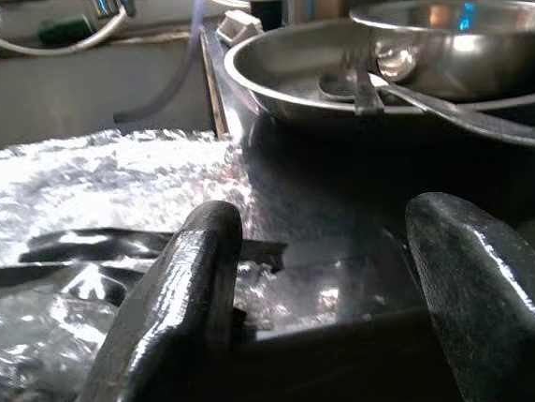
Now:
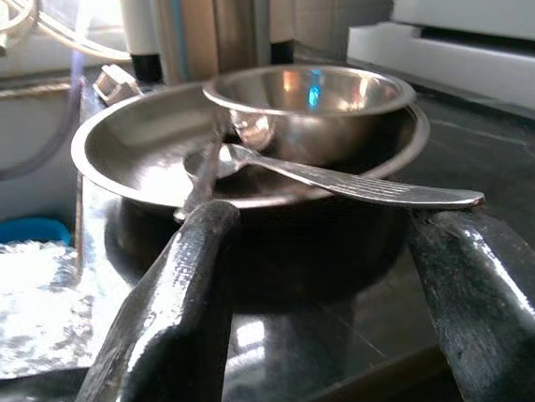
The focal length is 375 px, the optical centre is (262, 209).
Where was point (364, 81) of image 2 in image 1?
[531, 14]
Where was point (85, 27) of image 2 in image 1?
out of view
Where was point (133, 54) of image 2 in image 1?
[253, 1]
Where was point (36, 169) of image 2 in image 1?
[152, 113]
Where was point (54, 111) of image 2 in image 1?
[174, 58]
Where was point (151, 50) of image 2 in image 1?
out of view
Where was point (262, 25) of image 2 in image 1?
out of view
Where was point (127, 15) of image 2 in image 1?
out of view
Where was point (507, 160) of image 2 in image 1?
out of view
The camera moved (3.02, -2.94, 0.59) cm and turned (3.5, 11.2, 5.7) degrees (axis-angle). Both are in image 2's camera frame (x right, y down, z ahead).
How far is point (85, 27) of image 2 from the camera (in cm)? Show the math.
Match in image 1: out of view, so can't triangulate
Depth by eye ≈ 44.6 cm
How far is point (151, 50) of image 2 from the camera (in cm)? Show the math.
Match in image 1: out of view, so can't triangulate
Depth by eye ≈ 40.2 cm
